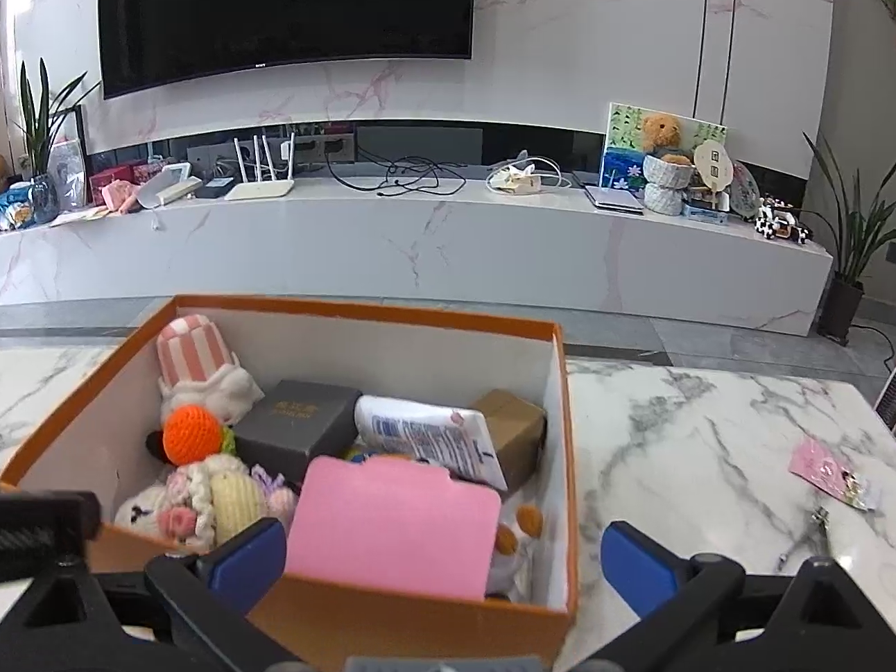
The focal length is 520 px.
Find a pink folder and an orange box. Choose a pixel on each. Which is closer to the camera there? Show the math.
Pink folder: at (392, 530), depth ≈ 23.8 cm
Orange box: at (426, 614), depth ≈ 17.5 cm
Comparison: 17.5 < 23.8
Closer: orange box
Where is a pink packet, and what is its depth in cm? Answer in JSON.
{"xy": [829, 476], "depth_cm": 36.8}
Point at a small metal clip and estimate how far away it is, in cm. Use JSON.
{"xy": [818, 524], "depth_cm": 32.7}
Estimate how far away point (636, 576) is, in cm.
11.0
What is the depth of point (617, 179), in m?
1.40
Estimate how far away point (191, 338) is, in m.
0.32
